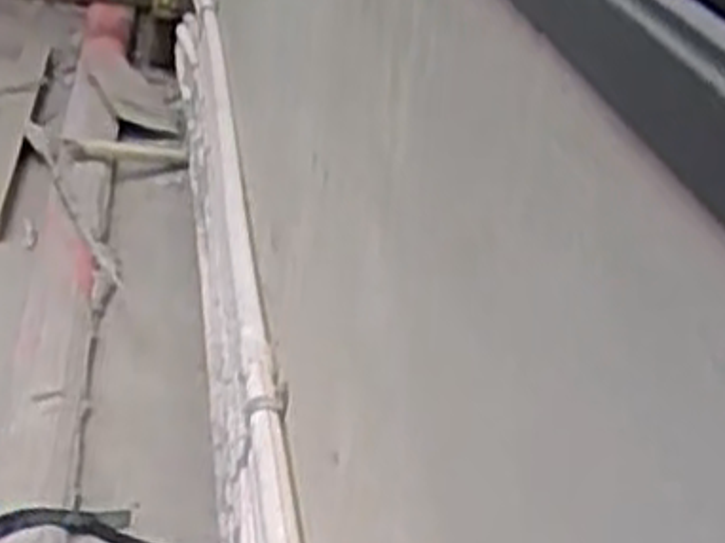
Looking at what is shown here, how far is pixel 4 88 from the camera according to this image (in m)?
2.052

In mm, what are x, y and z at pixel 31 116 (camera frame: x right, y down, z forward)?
(-482, -224, 2003)

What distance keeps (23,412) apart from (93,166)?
22.01 inches

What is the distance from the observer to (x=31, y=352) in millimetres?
1509

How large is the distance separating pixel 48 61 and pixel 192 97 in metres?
0.223

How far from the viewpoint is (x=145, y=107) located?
202.8 centimetres

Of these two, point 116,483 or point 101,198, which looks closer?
point 116,483

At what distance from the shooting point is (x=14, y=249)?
5.555ft

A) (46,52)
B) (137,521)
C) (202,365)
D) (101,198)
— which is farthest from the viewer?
(46,52)

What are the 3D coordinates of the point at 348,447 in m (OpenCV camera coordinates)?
(-0.009, 0.109, 0.844)

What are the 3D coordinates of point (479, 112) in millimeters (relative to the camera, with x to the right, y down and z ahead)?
(51, -69, 606)

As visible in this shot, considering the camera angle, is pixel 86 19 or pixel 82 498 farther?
pixel 86 19

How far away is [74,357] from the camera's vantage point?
1.559 meters

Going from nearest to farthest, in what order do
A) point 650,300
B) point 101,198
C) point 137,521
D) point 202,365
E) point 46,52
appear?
point 650,300 → point 137,521 → point 202,365 → point 101,198 → point 46,52

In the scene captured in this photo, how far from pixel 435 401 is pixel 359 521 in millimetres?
152

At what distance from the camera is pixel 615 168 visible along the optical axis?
1.259 feet

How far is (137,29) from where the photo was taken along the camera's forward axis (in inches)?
86.36

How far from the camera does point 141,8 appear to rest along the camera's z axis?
217.9 centimetres

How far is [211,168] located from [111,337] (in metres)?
0.344

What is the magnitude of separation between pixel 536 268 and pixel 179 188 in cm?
150.9

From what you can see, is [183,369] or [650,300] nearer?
[650,300]

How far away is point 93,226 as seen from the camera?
1739 mm

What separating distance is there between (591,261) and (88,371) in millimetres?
1169
